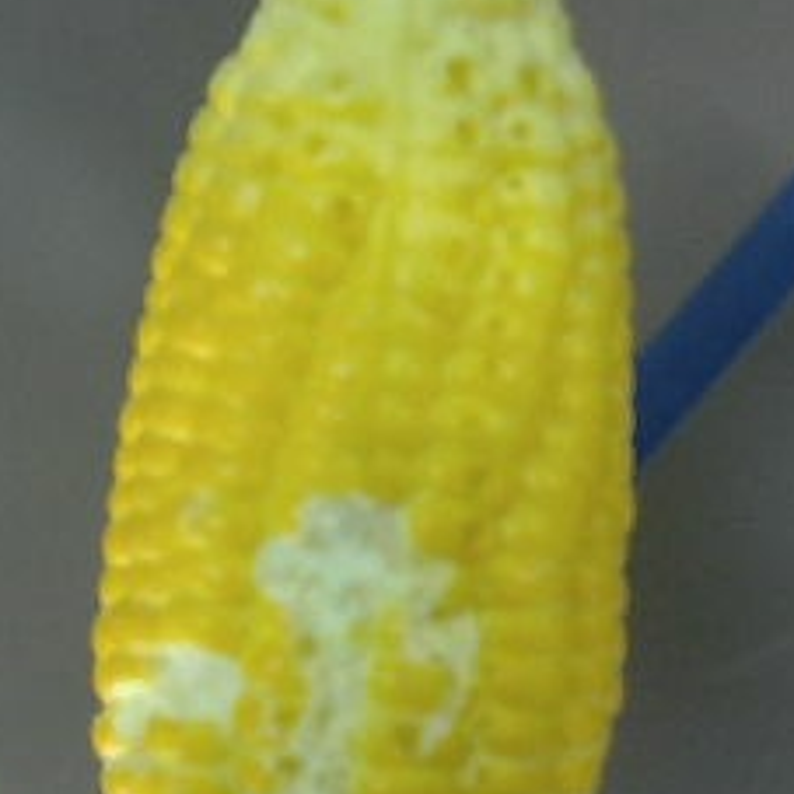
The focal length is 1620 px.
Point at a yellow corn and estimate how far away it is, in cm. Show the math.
Position in the image: (376, 470)
Edge pixels: (120, 444), (629, 481)
Size in the image = √((629 - 120)² + (481 - 444)²) = 510 px
Actual size ≈ 4.5 cm
Depth = focal length · actual size / size in the image = 1620 · 4.5 / 510 = 14.3 cm
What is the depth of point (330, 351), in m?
0.134
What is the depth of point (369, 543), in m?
0.132
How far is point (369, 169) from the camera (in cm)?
13.7
